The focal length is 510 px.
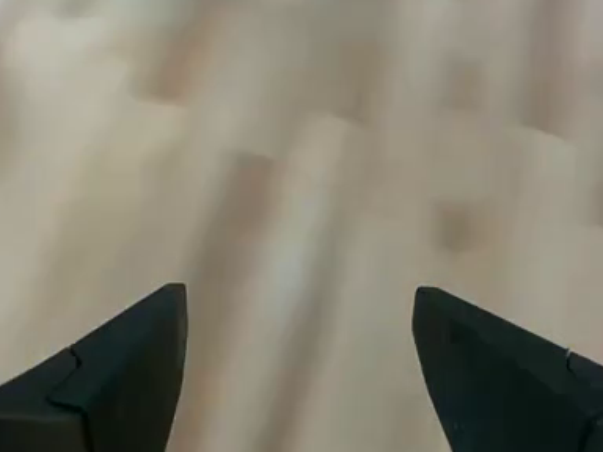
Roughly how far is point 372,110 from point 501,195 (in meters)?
0.10

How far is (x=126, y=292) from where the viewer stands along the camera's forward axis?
28.3 centimetres

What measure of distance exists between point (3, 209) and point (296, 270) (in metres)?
0.18

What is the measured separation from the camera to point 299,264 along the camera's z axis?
1.010 ft

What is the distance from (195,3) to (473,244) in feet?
0.85

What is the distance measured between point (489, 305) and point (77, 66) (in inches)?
12.11

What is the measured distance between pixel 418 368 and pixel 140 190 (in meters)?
0.20

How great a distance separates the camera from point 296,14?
38.0 cm

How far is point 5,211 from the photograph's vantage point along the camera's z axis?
287 millimetres

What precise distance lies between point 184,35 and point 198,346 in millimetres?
218

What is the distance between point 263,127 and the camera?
1.111 feet

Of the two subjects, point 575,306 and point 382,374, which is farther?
point 575,306

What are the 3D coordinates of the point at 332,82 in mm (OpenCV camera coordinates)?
(21, -101, 362)

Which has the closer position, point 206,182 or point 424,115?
point 206,182

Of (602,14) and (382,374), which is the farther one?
(602,14)

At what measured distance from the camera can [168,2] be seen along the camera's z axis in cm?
36.4

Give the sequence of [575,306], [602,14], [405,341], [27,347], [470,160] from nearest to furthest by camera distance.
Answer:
[27,347]
[405,341]
[575,306]
[470,160]
[602,14]

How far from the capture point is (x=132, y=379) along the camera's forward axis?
0.230 feet

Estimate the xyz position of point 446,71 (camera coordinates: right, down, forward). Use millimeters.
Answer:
(105, -113, 383)

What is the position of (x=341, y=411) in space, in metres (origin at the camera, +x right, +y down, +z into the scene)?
(0.021, 0.102, 0.280)

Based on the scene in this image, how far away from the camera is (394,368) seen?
0.29 meters

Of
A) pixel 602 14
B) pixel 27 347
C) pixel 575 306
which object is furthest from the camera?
pixel 602 14

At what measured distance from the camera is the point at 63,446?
0.168ft
